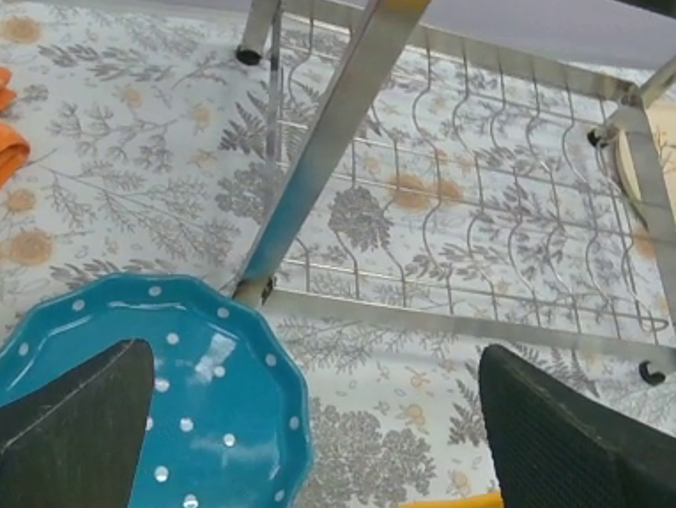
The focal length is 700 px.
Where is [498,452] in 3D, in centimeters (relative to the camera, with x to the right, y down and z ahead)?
(3.0, 3.8, 13.2)

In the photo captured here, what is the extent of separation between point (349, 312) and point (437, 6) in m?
0.366

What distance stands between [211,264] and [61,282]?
0.109m

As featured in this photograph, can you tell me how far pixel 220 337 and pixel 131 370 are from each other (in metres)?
0.323

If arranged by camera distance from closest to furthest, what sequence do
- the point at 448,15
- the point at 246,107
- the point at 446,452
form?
the point at 446,452, the point at 246,107, the point at 448,15

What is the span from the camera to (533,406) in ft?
0.360

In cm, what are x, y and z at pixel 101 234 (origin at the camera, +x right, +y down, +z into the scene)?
(-17.4, -1.4, 50.7)

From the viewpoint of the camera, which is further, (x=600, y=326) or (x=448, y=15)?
(x=448, y=15)

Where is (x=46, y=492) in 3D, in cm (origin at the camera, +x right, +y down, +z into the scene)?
(-4.0, 3.3, 9.3)

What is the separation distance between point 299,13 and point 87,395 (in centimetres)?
54.6

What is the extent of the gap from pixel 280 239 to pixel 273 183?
179 mm

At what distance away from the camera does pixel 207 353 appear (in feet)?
1.463

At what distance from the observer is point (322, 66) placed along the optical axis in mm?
661

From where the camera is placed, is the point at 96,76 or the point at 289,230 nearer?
the point at 289,230

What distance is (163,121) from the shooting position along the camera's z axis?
571 millimetres

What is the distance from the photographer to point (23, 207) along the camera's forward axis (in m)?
0.495

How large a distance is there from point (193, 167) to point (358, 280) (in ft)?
0.530

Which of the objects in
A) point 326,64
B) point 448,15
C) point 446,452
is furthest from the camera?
point 448,15

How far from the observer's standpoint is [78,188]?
20.37 inches

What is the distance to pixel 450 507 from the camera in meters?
0.296

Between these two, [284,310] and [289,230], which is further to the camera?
[284,310]

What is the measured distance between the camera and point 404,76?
69.3 cm

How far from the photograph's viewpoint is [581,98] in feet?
2.538
